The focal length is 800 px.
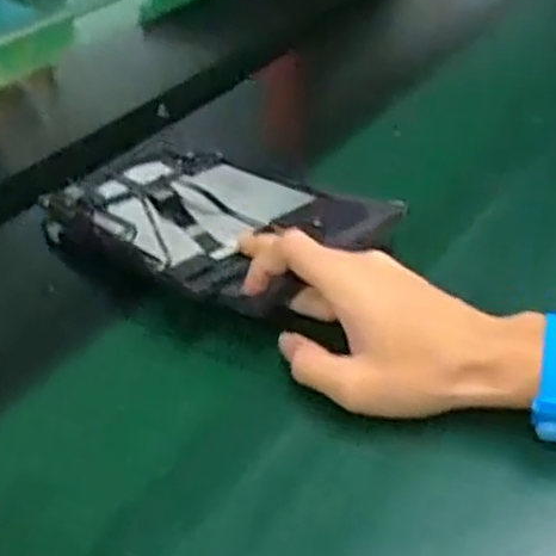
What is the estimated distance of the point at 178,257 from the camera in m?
0.554

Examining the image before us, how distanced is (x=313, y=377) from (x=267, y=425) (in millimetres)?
38

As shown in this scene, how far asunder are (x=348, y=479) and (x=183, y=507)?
3.68 inches

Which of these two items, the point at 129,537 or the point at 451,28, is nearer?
the point at 129,537

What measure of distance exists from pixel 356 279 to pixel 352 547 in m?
0.149

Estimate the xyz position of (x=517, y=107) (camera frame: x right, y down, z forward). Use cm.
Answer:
(24.6, -17.2, 85.3)

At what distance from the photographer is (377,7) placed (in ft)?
4.917

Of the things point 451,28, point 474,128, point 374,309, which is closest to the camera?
point 374,309

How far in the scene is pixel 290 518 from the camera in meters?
0.407

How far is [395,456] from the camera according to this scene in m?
0.427

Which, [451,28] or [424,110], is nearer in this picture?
[424,110]

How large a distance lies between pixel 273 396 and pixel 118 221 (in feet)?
0.711

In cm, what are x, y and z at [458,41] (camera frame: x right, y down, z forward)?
(34.0, -43.9, 157.2)

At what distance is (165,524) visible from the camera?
0.422 m

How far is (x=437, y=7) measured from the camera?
1491 millimetres

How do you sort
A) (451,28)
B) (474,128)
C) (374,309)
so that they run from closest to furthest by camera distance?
(374,309) < (474,128) < (451,28)

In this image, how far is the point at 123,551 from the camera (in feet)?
1.346

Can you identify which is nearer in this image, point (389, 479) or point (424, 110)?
point (389, 479)

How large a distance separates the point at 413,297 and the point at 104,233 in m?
0.266

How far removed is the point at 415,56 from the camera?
1.622 m

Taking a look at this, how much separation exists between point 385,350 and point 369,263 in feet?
0.176

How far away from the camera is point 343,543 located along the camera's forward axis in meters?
0.391

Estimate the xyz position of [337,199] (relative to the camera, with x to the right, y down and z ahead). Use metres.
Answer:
(0.043, -0.056, 0.595)
